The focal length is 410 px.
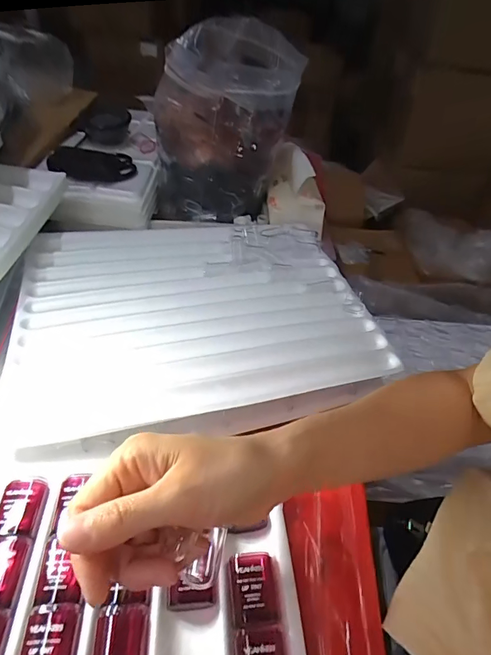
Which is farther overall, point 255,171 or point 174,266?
point 255,171

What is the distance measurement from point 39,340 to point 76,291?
0.08 meters

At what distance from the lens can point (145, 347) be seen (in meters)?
0.42

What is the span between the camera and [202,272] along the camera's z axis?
0.52 meters

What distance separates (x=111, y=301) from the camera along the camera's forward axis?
18.60 inches

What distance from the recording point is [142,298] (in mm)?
481

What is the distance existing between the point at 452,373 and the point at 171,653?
0.29m

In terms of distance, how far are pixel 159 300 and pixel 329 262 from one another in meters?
0.24

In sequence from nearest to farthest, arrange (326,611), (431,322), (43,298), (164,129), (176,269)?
1. (326,611)
2. (43,298)
3. (176,269)
4. (164,129)
5. (431,322)

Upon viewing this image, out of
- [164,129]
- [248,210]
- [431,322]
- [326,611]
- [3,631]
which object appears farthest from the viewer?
[431,322]

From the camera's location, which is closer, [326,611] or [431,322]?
[326,611]

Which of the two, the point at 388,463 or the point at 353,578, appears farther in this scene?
the point at 353,578

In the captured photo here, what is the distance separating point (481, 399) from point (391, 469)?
0.09m

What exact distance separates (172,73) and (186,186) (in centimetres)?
15.5

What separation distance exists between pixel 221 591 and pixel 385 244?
54.28 inches

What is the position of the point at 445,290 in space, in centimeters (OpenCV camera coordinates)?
(42.7, -7.8, 87.1)

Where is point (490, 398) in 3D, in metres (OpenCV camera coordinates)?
(0.183, 0.053, 0.305)

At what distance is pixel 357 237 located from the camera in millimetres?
1544

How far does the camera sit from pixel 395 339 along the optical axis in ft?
2.61

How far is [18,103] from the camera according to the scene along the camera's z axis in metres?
0.62

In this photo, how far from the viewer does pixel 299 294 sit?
0.50m

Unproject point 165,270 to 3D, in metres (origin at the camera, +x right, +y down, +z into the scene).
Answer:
(-0.102, -0.073, 0.521)

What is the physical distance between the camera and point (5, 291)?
1.594 feet
